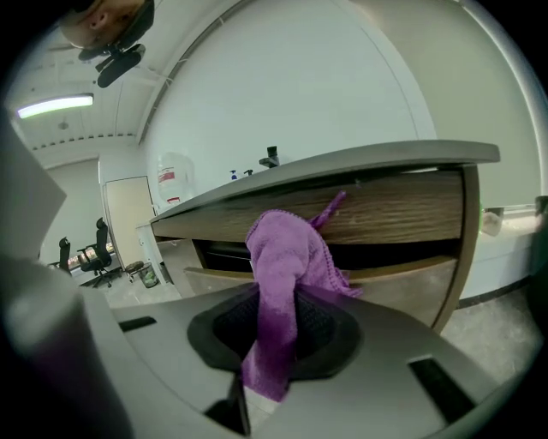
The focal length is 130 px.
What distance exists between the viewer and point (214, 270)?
0.17 m

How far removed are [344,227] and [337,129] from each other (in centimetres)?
54.4

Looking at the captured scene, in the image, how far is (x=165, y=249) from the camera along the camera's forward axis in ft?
1.19

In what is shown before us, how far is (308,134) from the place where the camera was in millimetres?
489

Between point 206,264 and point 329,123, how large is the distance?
645 mm

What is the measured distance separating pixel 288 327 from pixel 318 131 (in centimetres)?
61.9

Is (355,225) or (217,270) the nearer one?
(355,225)

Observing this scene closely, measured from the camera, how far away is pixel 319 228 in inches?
4.35

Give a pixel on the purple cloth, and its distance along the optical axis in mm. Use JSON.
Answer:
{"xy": [287, 249], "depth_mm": 99}

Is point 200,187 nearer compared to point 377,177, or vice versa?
point 377,177

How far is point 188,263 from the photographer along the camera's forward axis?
0.28 metres

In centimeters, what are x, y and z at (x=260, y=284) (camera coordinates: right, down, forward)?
(-1.1, 4.8, 9.2)

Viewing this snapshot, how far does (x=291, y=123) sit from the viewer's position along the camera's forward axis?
0.51 m

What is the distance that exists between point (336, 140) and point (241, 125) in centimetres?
52.8

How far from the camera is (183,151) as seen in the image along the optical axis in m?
0.99

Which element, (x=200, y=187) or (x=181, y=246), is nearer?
(x=181, y=246)

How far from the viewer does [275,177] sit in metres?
0.10

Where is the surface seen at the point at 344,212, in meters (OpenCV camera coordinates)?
(0.049, -0.006, 0.084)
